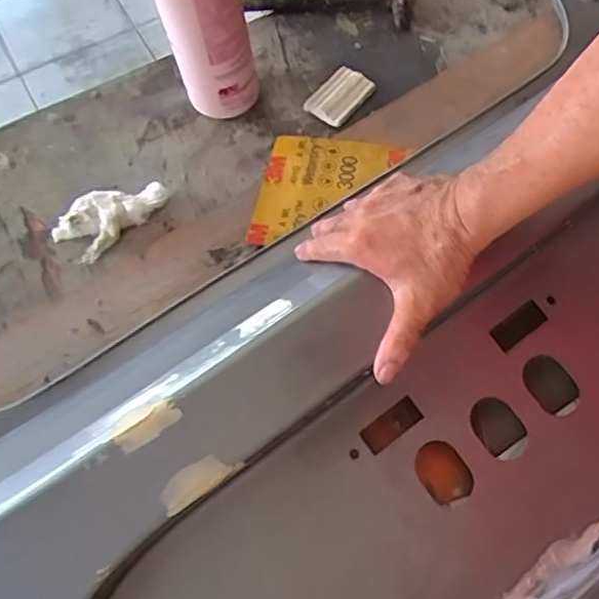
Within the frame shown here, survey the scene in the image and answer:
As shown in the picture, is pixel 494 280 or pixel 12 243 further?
pixel 12 243

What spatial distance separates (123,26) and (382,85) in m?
1.128

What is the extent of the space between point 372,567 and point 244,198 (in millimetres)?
366

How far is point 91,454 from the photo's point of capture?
1.542ft

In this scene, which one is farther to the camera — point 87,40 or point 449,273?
point 87,40

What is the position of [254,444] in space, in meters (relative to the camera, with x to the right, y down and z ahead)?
(-0.030, 0.101, 0.464)

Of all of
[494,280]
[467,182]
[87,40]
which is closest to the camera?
[467,182]

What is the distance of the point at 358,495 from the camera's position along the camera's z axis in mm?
509

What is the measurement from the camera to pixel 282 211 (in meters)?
0.640

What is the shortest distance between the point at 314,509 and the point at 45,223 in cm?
39.8

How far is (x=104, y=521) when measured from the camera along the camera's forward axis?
465 millimetres

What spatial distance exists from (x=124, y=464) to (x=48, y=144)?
41.1 centimetres

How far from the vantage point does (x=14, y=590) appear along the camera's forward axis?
1.539 ft

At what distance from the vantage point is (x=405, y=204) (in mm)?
455

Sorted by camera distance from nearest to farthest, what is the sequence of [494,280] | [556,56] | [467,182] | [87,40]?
[467,182] < [494,280] < [556,56] < [87,40]

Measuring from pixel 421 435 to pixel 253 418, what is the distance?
14.0 cm

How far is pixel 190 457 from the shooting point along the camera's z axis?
1.522 ft

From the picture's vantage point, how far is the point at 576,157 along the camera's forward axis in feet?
1.177

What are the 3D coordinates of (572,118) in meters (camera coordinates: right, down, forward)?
(0.159, -0.105, 0.349)

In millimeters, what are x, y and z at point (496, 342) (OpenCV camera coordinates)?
(166, 35, 524)

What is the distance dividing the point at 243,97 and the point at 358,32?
0.173 metres

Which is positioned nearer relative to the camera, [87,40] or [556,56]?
[556,56]

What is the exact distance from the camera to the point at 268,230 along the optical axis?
0.631 meters
